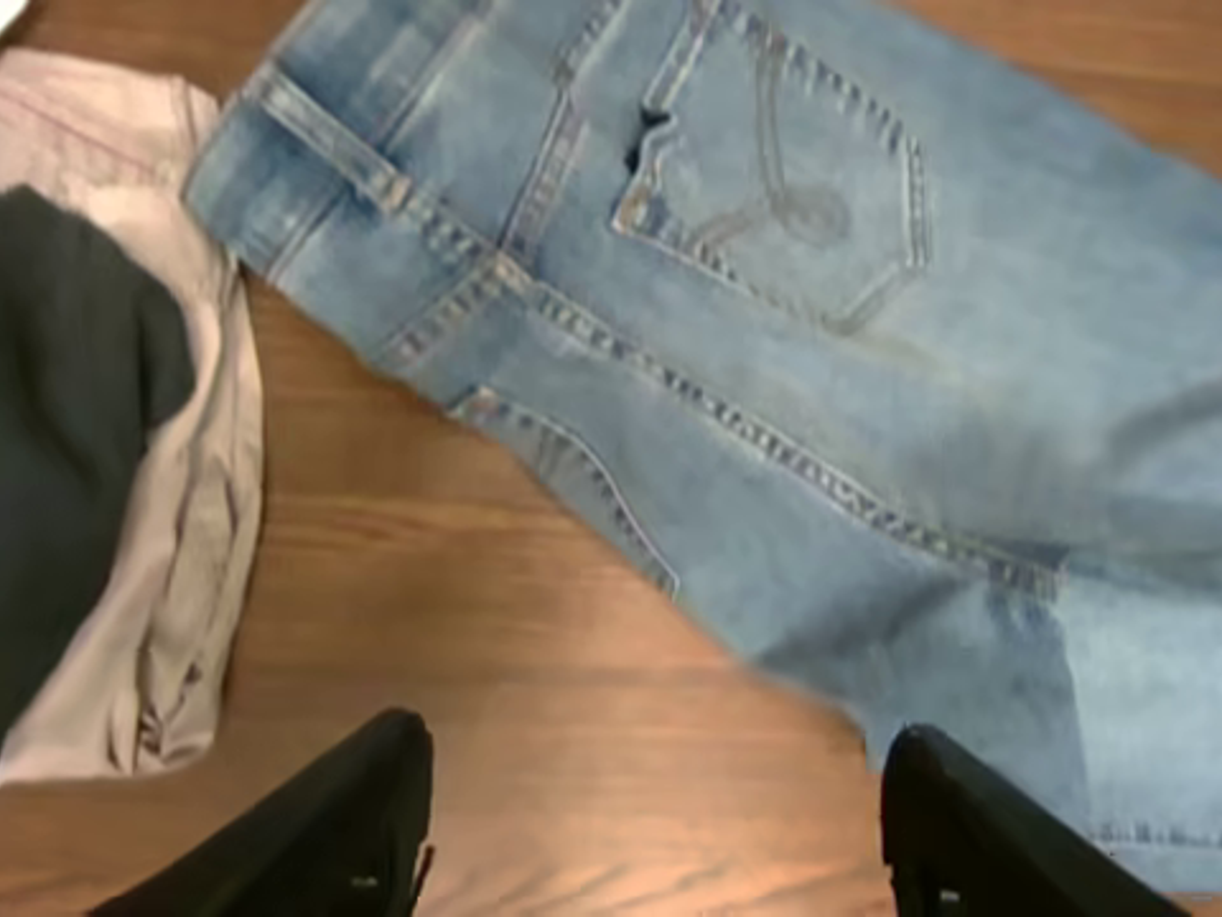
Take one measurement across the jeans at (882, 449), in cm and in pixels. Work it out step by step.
Physical size ~ 30.0 cm
Edges: (767, 671), (1066, 98)
Apparent size = sqrt((1066 - 767)**2 + (671 - 98)**2) = 646 px
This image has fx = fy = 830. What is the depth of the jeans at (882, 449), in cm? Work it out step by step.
Distance from the camera = focal length * physical size / apparent size = 830 * 30.0 / 646 = 38.5 cm
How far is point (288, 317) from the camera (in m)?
0.341
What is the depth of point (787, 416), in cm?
37.3
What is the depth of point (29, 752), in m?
0.287
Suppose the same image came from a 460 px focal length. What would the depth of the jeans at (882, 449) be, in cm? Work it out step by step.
Distance from the camera = focal length * physical size / apparent size = 460 * 30.0 / 646 = 21.4 cm
